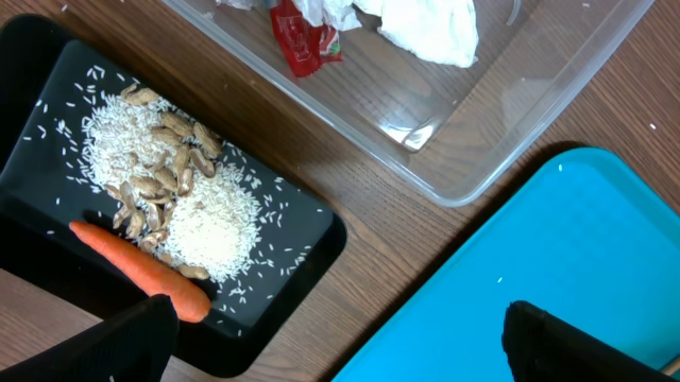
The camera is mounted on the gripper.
Camera frame question: should the TCP go up or down to point at the black tray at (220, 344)?
down

How far sideways must you move the gripper to be aligned with the black tray?
left by 115 mm

How much lateral travel brings the tool tip in line with the carrot?
left by 161 mm

In the approach direction, what's the distance between the fingertips and the black tray?
158 mm

How far forward along the tool axis does the carrot sit relative to the gripper's fingertips?
160 mm

